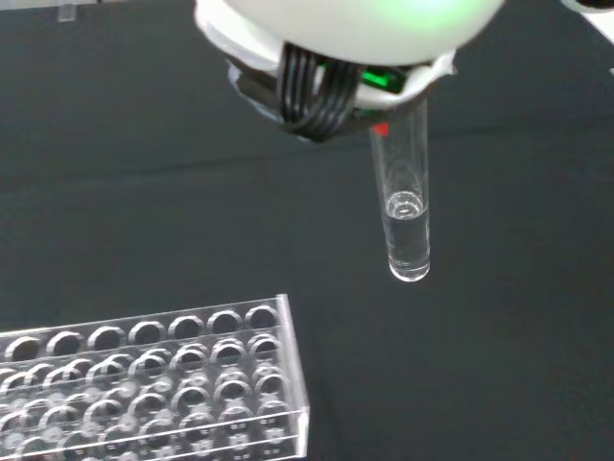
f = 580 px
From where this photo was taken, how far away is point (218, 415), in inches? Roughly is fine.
16 inches

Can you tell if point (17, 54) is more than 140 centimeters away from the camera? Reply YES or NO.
NO

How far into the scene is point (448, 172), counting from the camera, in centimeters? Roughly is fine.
58 centimeters

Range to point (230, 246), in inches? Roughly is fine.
20 inches

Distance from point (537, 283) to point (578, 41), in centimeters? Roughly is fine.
42 centimeters

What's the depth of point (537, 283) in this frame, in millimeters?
493 millimeters

